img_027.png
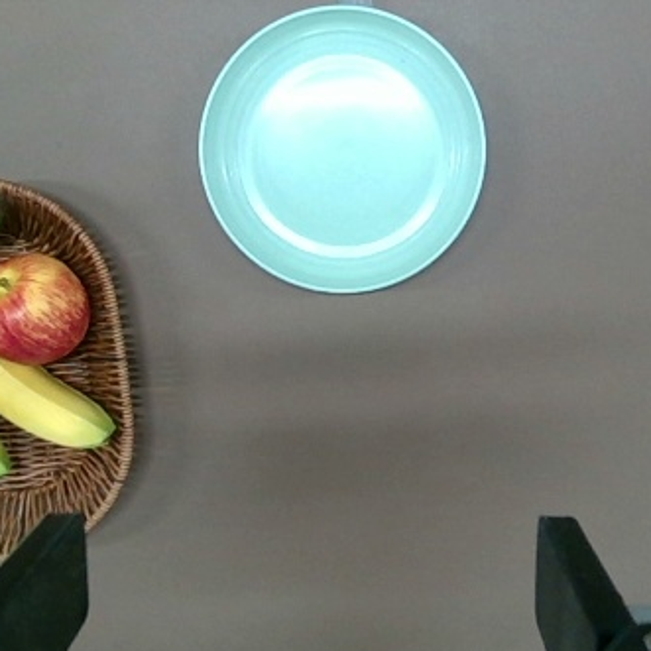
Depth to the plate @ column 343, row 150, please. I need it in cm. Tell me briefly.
The plate @ column 343, row 150 sits about 54.4 cm away.
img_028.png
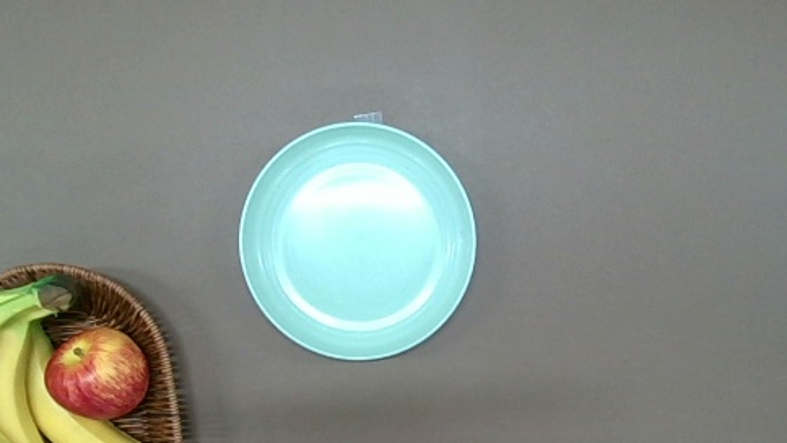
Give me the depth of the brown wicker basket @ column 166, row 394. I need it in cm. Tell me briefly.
That's 54.4 cm.
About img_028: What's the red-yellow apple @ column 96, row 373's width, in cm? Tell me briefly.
Looks like 7.8 cm.
